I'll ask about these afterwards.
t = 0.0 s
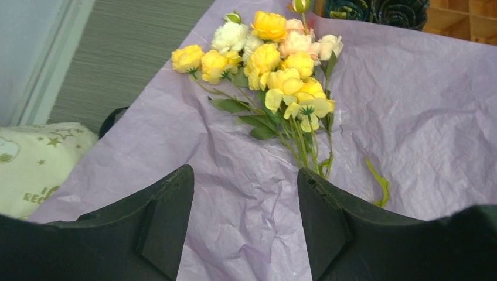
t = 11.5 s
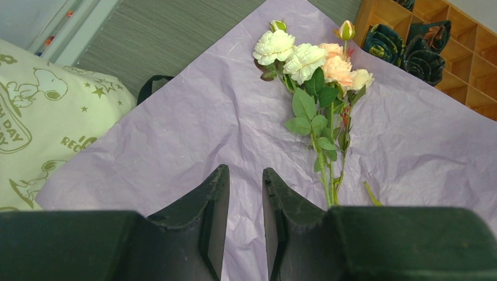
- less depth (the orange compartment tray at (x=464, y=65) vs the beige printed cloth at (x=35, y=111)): beige printed cloth
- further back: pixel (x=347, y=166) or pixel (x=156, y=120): pixel (x=347, y=166)
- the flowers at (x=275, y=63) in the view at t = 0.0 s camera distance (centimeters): 35.4
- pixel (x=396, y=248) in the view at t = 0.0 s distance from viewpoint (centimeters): 5.1
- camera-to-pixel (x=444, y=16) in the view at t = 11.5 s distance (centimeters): 54.4
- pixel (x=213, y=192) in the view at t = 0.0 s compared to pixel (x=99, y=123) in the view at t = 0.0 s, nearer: pixel (x=213, y=192) in the view at t = 0.0 s
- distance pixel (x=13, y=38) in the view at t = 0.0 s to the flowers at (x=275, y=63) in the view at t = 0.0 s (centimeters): 43.1
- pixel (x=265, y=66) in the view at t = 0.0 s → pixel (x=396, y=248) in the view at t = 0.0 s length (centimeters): 32.7
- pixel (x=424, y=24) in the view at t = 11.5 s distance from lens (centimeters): 49.3
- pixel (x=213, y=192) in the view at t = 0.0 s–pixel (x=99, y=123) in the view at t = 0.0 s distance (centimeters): 21.7
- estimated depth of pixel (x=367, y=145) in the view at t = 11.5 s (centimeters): 45.2
